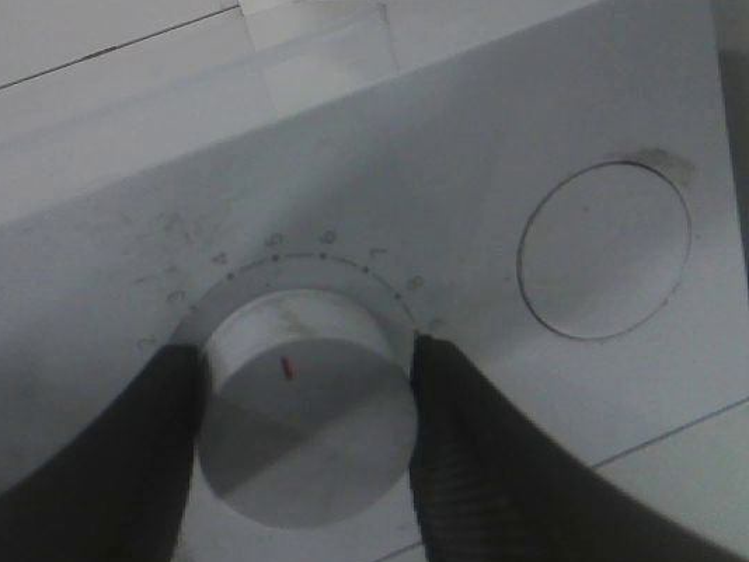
From the camera's perspective on the wrist, up or down to point at the round button @ (x=603, y=250)?
Answer: Up.
Must the jaws be moved left so they line up with the round button @ (x=603, y=250)? (Y/N)
Answer: N.
